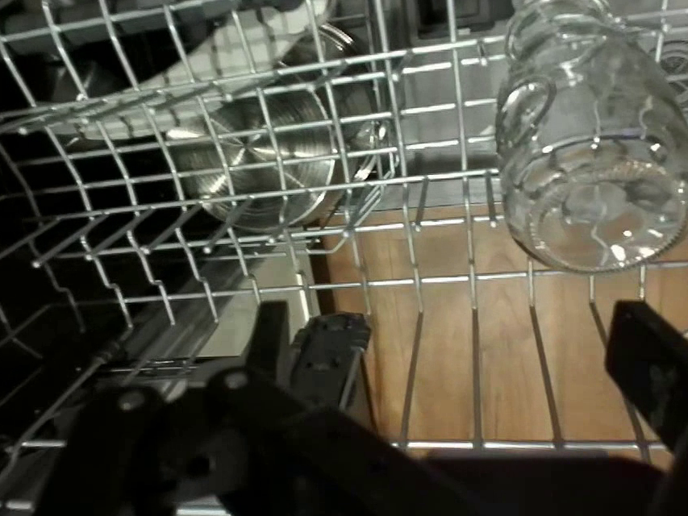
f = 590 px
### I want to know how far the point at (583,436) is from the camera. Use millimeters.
Approximately 1174 mm.

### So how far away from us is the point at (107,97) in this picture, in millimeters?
It's 400 mm away.

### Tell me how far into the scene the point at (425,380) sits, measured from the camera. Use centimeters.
It's about 121.1 cm away.

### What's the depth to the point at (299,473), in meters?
0.088 m or so.

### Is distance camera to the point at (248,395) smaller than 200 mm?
yes

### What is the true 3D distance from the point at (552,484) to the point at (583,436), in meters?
About 1.215 m, straight-line.

